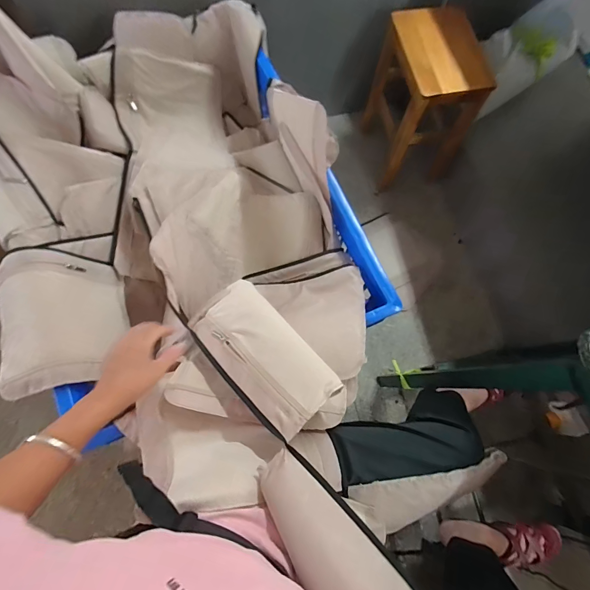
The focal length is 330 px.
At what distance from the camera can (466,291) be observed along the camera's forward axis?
3.364 ft

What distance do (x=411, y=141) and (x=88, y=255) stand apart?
0.957 m

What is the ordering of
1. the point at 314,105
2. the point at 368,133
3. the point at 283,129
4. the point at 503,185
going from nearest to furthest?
the point at 314,105 < the point at 283,129 < the point at 503,185 < the point at 368,133

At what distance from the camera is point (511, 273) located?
101.6 centimetres

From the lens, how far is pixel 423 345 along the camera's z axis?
110.3 cm

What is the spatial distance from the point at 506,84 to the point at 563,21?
0.781 feet

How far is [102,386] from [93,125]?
643mm

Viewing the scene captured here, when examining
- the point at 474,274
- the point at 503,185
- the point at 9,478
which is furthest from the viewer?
the point at 474,274

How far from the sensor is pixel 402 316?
43.81 inches

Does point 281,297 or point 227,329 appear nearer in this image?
point 227,329

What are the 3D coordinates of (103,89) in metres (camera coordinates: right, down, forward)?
(-0.450, -0.481, 0.791)

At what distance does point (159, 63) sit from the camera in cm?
79.6

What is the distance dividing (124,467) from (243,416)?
6.43 inches

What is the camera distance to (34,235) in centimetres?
64.9

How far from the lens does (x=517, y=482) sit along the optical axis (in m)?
0.974

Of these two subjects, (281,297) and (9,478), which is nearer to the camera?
(9,478)

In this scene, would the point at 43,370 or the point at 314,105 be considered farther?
the point at 314,105

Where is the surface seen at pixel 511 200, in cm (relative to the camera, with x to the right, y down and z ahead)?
(67.2, -29.1, 101.6)

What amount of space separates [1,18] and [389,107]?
1.035 m

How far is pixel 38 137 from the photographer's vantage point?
69.6 cm

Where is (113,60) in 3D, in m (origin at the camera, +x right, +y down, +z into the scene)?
(-0.412, -0.532, 0.766)

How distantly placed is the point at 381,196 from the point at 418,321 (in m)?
0.492

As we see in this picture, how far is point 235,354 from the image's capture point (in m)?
0.535
